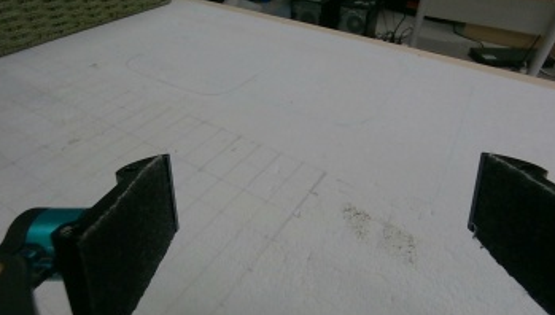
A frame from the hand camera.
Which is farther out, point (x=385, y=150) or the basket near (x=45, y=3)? the basket near (x=45, y=3)
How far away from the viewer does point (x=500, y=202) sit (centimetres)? 8.5 cm
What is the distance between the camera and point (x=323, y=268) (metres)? 0.192 m
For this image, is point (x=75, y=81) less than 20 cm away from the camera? no
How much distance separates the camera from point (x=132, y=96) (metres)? 0.333 m
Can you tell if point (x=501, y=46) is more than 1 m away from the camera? yes
